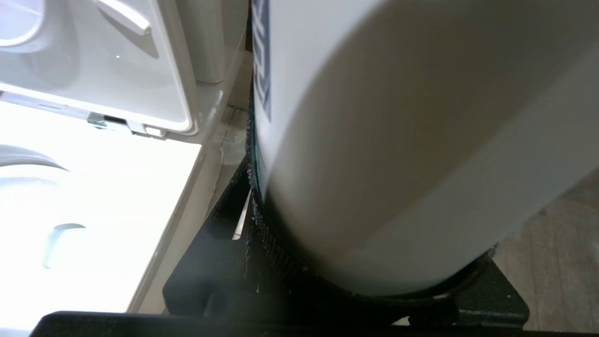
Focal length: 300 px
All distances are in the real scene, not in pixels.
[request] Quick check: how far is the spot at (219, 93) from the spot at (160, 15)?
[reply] 19 cm
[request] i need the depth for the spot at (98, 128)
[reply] 40 cm
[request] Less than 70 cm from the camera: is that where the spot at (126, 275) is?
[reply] Yes
